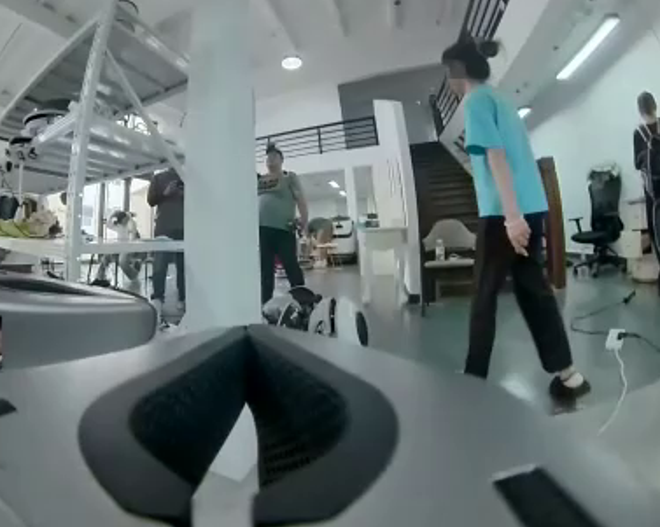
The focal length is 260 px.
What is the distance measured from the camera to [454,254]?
2192mm

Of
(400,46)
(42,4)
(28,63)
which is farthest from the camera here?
(400,46)

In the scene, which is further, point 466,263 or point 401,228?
point 401,228

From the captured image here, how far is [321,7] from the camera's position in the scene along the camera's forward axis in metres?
3.79

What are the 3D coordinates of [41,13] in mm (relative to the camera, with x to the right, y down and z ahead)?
(-1862, -1586, 526)

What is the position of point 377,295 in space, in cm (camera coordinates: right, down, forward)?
(49.8, 33.5, 294.7)

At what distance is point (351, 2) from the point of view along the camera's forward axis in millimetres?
3824

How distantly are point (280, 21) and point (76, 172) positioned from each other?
5787 mm

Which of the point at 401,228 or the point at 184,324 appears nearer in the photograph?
the point at 184,324

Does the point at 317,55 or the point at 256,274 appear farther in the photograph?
the point at 317,55

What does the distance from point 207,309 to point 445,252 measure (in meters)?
1.94

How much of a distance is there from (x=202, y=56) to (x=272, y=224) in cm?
160.5

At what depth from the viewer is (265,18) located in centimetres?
355.5

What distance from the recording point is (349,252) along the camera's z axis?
5383 millimetres

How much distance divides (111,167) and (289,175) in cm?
163.1

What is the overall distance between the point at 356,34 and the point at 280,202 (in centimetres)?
552.1

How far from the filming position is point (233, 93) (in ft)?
2.70

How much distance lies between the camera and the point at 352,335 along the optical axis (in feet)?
4.07

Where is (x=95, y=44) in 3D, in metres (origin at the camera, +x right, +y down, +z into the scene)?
(-0.649, -0.604, 0.381)

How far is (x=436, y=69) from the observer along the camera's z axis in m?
5.29

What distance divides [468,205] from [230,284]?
352.8cm

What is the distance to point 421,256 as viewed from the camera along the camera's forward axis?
98.28 inches

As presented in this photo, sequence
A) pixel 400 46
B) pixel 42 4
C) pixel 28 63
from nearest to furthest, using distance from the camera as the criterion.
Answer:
1. pixel 42 4
2. pixel 28 63
3. pixel 400 46
